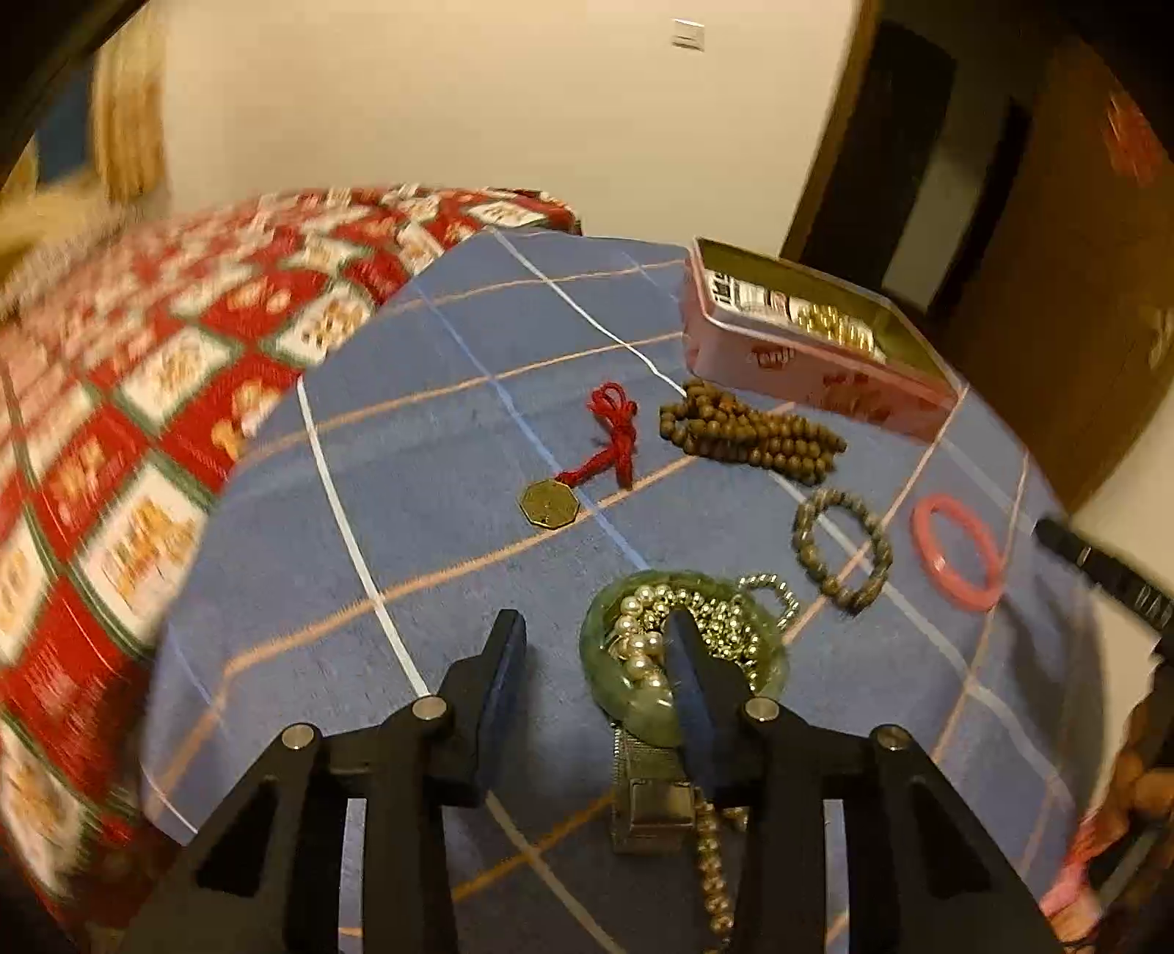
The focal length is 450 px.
Q1. Is it left or right that the pink tin at column 907, row 392 needs to move in order to be horizontally centred in the image?
(A) right
(B) left
A1. B

Q2. quick one: does the gold coin at column 548, row 501 move right or left to get to the pink tin at column 907, row 392?
(A) left
(B) right
A2. B

Q3. The gold coin at column 548, row 501 stays put; if you carried the red patterned cover at column 246, row 312 there, would you move it right or left across the image?
(A) left
(B) right
A3. B

Q4. Imagine someone sliding the blue checked cloth at column 454, row 402 over to the red patterned cover at column 246, row 312. Right or left, in the image?
(A) right
(B) left
A4. B

Q5. From what you can see on screen, is the red patterned cover at column 246, row 312 up or down from the gold coin at column 548, row 501?
(A) down
(B) up
A5. B

Q6. If the gripper fingers can only open to 5 cm, is the gold coin at column 548, row 501 too wide to fit between them?
(A) Yes
(B) No
A6. B

